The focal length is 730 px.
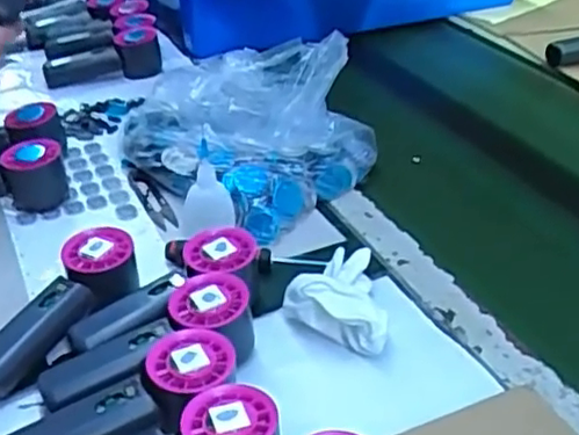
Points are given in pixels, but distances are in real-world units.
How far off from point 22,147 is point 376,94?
1.520 feet

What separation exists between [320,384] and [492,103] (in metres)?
0.641

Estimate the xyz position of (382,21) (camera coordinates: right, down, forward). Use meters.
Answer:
(0.150, -0.319, 1.207)

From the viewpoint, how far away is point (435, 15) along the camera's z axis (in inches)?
48.44

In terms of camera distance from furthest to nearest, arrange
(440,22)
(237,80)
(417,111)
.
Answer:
(440,22) > (417,111) > (237,80)

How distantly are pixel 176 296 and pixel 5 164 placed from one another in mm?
267

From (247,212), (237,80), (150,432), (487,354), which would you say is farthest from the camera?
(237,80)

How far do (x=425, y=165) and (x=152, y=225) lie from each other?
1.063ft

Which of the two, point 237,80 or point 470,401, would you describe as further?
point 237,80

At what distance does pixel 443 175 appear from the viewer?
836 mm

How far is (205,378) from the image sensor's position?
456 millimetres

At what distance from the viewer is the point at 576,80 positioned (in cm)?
102.8

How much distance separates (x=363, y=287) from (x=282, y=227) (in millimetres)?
121

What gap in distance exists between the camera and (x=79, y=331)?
20.71 inches

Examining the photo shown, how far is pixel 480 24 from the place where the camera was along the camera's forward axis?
4.161 feet

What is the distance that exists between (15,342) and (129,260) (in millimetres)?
105

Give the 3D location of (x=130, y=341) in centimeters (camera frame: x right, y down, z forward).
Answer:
(-11.3, 8.8, 51.2)

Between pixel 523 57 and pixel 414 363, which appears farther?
pixel 523 57

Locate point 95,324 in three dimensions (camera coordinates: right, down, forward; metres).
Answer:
(-0.143, 0.079, 0.530)

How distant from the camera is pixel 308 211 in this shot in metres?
0.707

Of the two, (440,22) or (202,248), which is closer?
(202,248)

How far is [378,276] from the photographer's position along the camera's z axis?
0.631 meters

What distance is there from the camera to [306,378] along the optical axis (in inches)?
20.81
